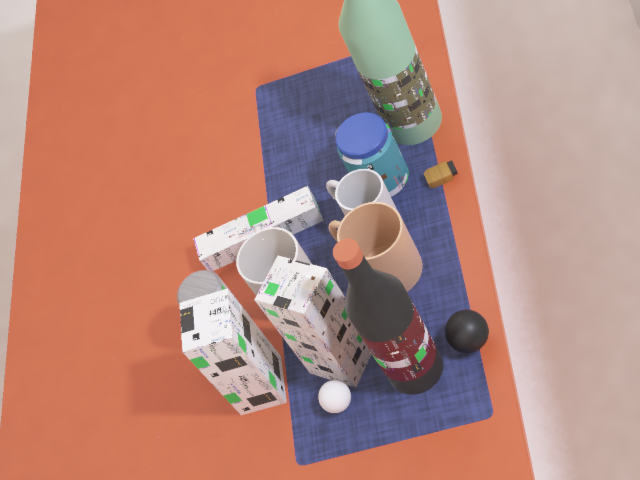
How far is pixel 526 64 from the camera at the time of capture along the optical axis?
8.261ft

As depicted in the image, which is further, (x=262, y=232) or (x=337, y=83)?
(x=337, y=83)

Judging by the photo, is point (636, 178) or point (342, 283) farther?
point (636, 178)

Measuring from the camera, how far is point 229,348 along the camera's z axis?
1425mm

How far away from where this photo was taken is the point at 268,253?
5.335ft

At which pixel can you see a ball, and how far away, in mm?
[334,396], 1491 mm

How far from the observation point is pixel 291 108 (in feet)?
6.046

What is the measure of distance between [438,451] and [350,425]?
126 mm

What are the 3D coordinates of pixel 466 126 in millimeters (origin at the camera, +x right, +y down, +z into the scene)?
(315, -244, 2481)

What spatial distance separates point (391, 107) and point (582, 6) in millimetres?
1072

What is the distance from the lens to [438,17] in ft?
6.053

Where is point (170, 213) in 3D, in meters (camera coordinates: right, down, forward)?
(-0.234, -0.042, 1.809)

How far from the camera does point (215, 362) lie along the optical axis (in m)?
1.448

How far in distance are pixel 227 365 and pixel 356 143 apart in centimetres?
36.8

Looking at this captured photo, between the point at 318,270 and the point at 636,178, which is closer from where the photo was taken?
the point at 318,270

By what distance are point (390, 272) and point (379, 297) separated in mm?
210

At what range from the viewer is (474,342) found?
4.814 feet

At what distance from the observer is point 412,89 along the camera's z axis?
1.631 meters
